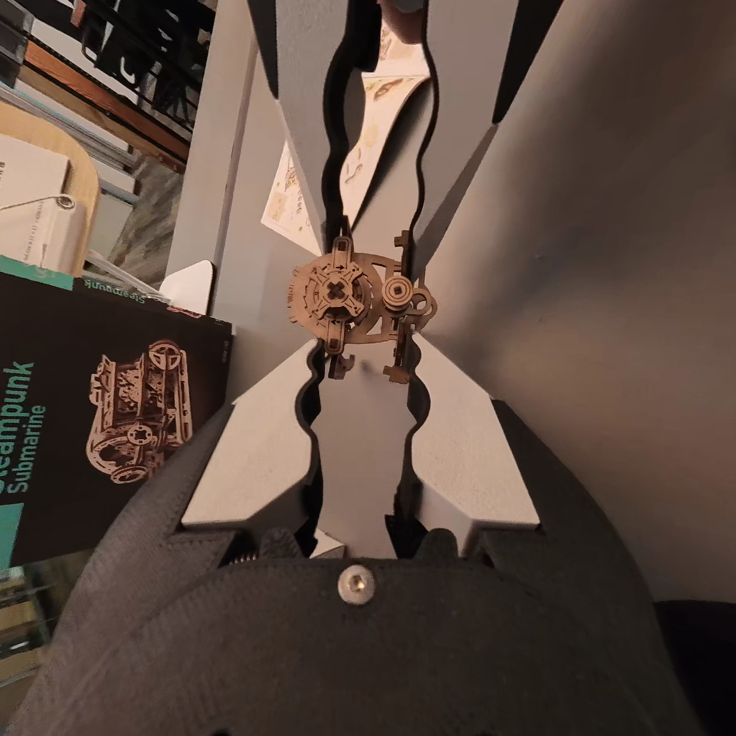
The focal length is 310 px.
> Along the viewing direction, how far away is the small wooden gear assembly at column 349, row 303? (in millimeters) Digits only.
133
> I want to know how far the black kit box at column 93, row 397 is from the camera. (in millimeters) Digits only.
239
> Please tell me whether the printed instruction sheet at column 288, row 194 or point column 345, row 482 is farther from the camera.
printed instruction sheet at column 288, row 194
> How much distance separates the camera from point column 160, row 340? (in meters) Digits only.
0.28
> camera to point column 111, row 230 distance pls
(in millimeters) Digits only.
3473
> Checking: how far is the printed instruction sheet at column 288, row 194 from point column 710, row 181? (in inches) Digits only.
12
